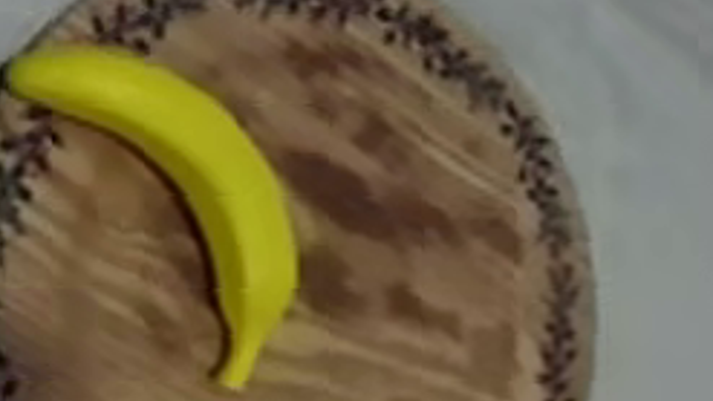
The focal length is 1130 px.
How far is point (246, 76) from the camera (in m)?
0.443
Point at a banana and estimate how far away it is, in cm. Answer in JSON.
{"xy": [102, 87], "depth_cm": 37.4}
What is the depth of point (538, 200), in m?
0.518
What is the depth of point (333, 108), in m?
0.466
